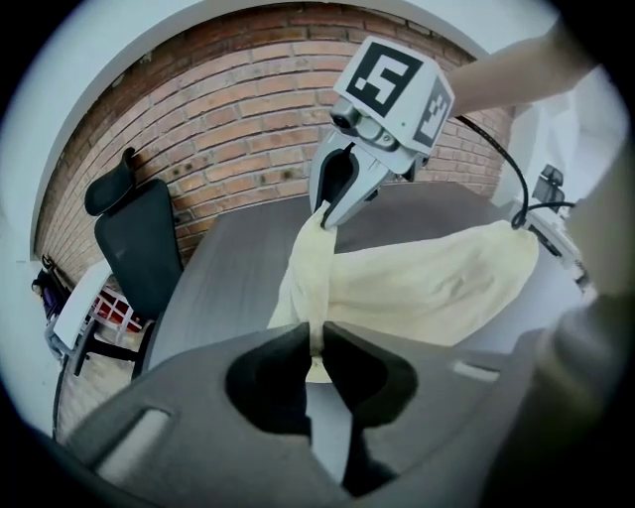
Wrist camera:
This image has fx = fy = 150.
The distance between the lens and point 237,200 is 51.5 cm.
